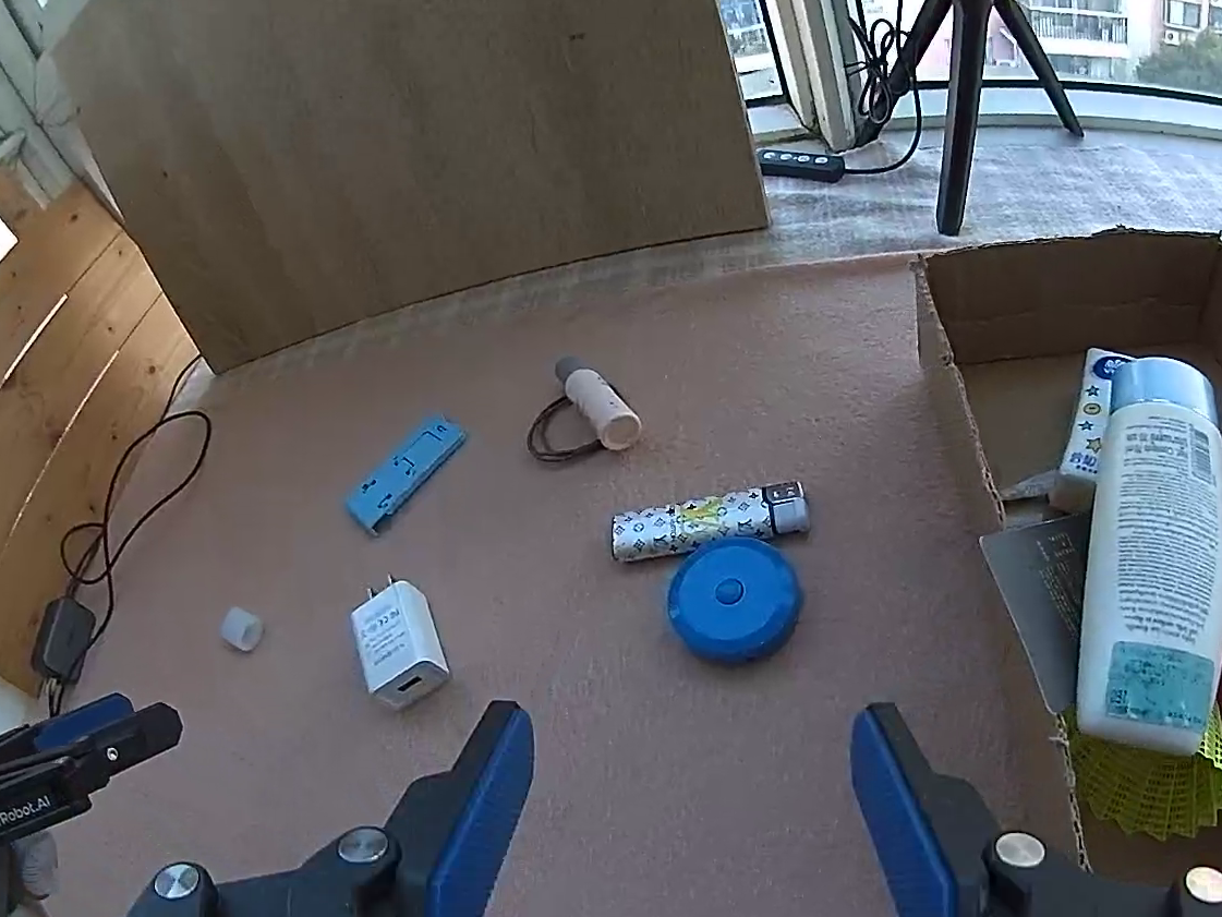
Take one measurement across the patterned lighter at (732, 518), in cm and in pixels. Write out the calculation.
Actual size ≈ 8.1 cm
Edge pixels: (610, 540), (807, 506)
Size in pixels = √((807 - 610)² + (540 - 506)²) = 200 px
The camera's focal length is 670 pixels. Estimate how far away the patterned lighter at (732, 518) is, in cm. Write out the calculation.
Depth = focal length × actual size / size in pixels = 670 × 8.1 / 200 = 27.1 cm
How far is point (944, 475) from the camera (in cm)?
26.2
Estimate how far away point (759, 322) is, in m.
0.34
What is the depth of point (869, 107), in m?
0.38
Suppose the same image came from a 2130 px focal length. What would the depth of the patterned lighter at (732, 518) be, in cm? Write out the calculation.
Depth = focal length × actual size / size in pixels = 2130 × 8.1 / 200 = 86.3 cm
